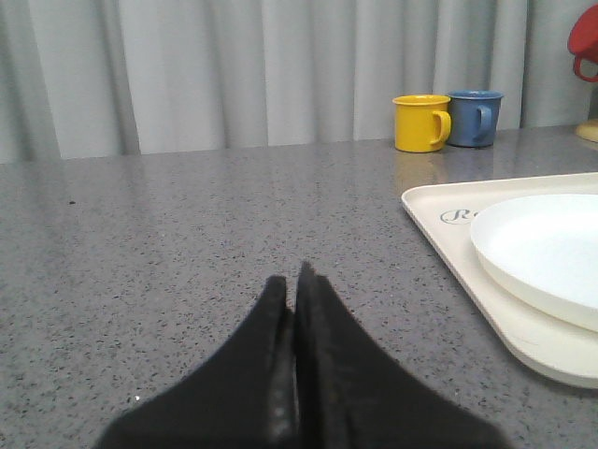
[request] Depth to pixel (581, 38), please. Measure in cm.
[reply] Depth: 58.8 centimeters.
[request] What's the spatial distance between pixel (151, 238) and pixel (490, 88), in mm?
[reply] Somewhere around 558 millimeters.
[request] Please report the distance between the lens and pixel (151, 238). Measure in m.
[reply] The camera is 0.406 meters from pixel (151, 238).
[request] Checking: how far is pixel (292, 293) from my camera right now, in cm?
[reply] Maybe 31.4 centimeters.
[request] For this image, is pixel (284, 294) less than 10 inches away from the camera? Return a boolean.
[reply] true
